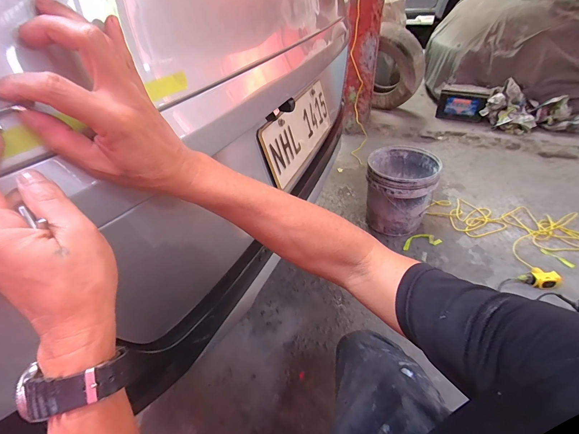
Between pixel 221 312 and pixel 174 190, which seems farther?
pixel 221 312

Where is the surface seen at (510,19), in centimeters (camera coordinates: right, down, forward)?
(149.5, -133.9, 197.8)

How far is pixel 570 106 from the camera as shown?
5.973ft

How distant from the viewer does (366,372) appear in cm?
62.1

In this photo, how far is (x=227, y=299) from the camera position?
1.682ft

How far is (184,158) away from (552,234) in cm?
154.8

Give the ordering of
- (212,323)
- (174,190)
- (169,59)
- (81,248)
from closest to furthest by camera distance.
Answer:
1. (81,248)
2. (174,190)
3. (212,323)
4. (169,59)

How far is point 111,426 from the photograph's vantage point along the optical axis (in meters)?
0.20

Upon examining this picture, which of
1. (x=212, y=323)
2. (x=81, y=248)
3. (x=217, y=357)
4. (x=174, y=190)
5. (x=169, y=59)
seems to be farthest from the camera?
(x=169, y=59)

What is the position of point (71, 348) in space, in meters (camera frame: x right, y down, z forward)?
(-0.145, 0.087, 0.190)

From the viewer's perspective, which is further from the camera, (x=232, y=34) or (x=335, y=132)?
(x=232, y=34)

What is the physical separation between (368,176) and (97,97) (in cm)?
112.6

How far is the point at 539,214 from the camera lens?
4.479 ft

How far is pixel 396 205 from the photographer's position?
121.6cm

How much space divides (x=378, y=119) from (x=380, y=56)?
74.4 centimetres

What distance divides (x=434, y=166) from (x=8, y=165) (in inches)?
53.51

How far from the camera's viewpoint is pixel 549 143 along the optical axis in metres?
1.74

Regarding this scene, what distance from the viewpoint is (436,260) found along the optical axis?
1.22 m

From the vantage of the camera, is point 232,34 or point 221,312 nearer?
point 221,312

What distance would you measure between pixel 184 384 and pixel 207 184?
886 millimetres

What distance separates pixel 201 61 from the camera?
1318 mm

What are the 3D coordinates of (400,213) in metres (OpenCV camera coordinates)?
(0.473, -0.017, 1.236)

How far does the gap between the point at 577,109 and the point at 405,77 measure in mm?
1035
